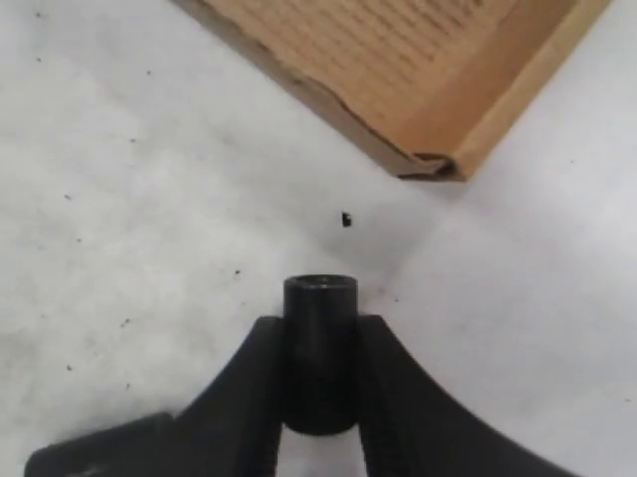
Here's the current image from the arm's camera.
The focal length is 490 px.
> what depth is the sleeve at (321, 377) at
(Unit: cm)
It's roughly 10.7 cm from the lens.
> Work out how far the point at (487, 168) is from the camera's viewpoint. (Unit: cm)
14.6 cm, roughly.
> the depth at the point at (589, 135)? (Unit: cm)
The point at (589, 135) sits about 14.9 cm away.
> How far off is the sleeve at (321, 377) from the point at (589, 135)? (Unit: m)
Looks like 0.109 m.
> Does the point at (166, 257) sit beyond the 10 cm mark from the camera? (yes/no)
yes
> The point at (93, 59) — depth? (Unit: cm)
Estimated at 13.2 cm.
